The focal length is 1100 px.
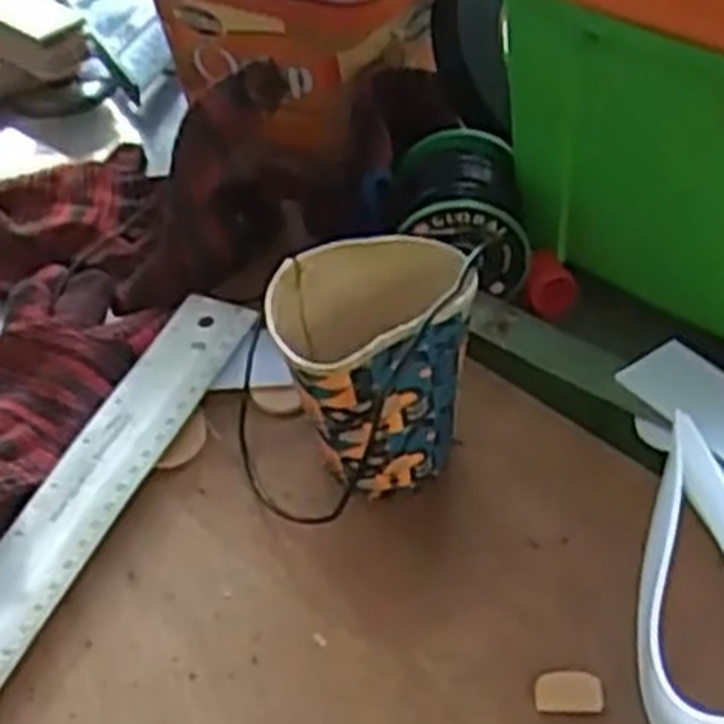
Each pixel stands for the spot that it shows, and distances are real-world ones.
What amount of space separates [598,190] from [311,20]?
0.633 ft

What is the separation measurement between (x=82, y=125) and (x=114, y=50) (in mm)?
65

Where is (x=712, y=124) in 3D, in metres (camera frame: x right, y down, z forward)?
(0.146, -0.099, 0.451)

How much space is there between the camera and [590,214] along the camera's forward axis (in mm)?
542

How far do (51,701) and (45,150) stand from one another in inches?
17.40

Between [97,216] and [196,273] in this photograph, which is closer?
[196,273]

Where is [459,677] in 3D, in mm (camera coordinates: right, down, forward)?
(37, 117, 413)

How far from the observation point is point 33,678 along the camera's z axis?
0.42 meters

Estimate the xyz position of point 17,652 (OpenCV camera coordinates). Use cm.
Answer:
(-13.0, 11.0, 42.6)

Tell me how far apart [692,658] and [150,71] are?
557 mm

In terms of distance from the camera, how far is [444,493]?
18.46 inches

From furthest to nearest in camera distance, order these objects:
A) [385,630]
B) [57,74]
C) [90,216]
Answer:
[57,74] → [90,216] → [385,630]

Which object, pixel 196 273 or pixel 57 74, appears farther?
pixel 57 74

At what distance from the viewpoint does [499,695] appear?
0.41 metres

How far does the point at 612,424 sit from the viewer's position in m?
0.49

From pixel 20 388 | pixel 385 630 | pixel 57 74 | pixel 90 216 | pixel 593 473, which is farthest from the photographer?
pixel 57 74

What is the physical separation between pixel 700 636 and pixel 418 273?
182 millimetres

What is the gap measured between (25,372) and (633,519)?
288mm

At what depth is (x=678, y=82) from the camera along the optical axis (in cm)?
44.8

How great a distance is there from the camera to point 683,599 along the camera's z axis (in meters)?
0.42

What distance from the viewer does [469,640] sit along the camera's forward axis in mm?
422

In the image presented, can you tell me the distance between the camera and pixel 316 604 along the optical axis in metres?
0.44

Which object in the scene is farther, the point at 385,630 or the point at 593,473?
the point at 593,473
